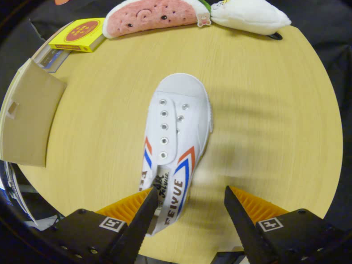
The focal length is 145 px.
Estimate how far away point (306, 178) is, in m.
0.172
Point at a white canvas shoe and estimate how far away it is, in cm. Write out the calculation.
Location: (176, 141)
Opposite edges: (144, 151), (200, 159)
Span in the image = √((200 − 144)² + (159 − 151)²) = 57 px
Physical span ≈ 6.7 cm
Depth = focal length × physical span ÷ span in the image = 145 × 6.7 ÷ 57 = 17.0 cm
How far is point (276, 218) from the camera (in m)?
0.066
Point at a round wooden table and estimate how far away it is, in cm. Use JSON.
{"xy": [264, 119], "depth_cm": 20.8}
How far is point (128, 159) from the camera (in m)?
0.201
